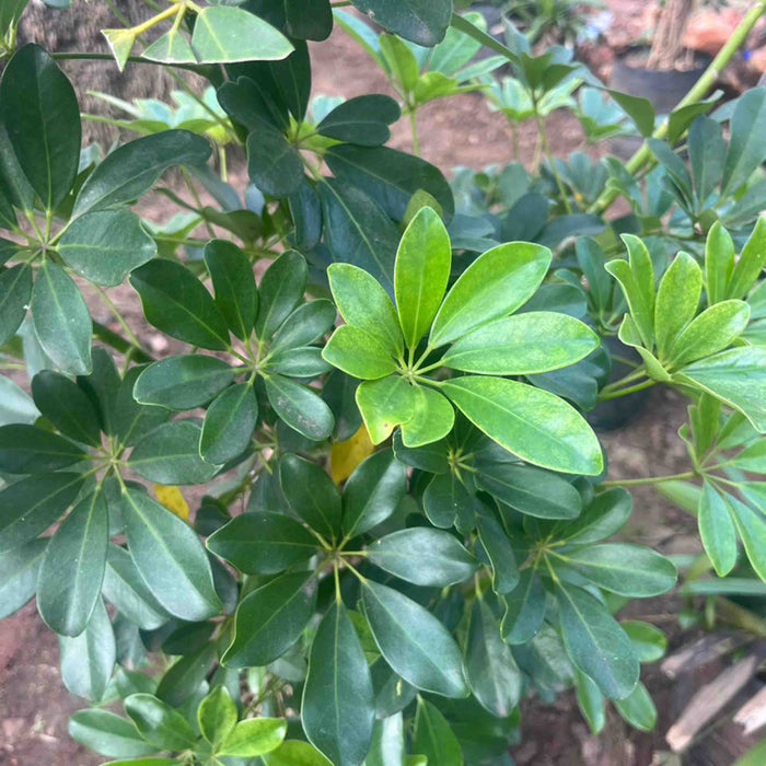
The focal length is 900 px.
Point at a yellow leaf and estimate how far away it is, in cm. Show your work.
Pixel: (349, 454)
Endpoints: (333, 480), (367, 432)
Size in the image = √((367 - 333)² + (480 - 432)²) = 59 px
Actual size ≈ 4.2 cm
Depth = focal length · actual size / size in the image = 900 · 4.2 / 59 = 64.1 cm
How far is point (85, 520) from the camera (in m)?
0.501
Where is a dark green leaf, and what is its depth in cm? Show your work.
Pixel: (74, 567)
Endpoints: (57, 633), (97, 488)
Size in the image = √((97 - 57)² + (633 - 488)²) = 150 px
Actual size ≈ 8.1 cm
Depth = focal length · actual size / size in the image = 900 · 8.1 / 150 = 48.6 cm
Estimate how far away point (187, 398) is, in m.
0.474
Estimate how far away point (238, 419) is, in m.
0.477
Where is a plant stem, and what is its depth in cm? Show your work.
Pixel: (648, 479)
Endpoints: (599, 485), (696, 474)
Size in the image = √((696 - 599)² + (485 - 474)²) = 98 px
Actual size ≈ 6.7 cm
Depth = focal length · actual size / size in the image = 900 · 6.7 / 98 = 61.5 cm
